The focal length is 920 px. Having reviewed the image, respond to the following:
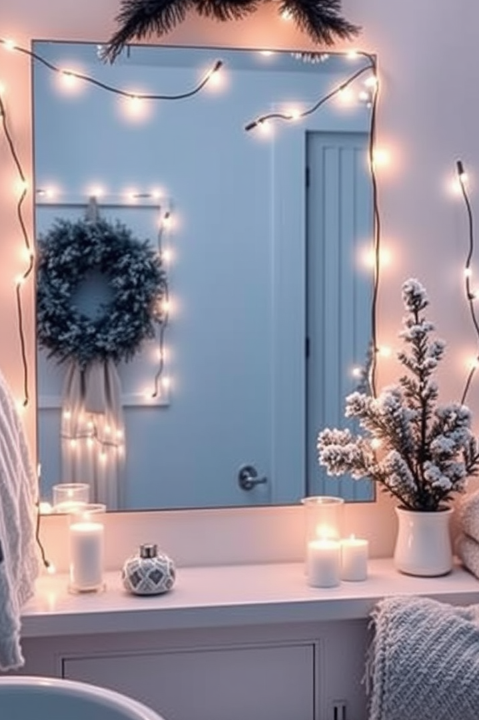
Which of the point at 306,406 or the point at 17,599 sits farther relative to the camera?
the point at 306,406

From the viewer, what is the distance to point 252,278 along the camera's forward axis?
245 cm

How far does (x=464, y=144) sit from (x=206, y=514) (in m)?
1.23

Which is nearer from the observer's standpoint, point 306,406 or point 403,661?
point 403,661

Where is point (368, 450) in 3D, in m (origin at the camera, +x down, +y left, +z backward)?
(0.24, -0.34, -2.40)

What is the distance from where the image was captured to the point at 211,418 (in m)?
2.45

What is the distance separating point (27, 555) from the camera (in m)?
2.03

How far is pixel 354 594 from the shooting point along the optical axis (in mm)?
2250

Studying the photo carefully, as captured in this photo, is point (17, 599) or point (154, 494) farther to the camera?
point (154, 494)

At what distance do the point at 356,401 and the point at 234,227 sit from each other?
0.56 m

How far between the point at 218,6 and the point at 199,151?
0.38 metres

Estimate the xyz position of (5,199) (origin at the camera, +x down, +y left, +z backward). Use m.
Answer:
(-0.41, 0.60, -2.36)

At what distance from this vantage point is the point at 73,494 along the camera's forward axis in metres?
2.38

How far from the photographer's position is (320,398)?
8.13 feet

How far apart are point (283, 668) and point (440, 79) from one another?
5.29ft

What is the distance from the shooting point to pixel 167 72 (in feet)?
7.87

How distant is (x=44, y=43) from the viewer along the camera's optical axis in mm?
2356

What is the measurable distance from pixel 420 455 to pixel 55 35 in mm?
1429

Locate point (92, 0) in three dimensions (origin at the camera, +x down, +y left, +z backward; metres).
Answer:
(-0.93, 0.38, -2.38)

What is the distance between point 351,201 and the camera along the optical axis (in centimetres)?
248

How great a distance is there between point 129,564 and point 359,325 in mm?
871
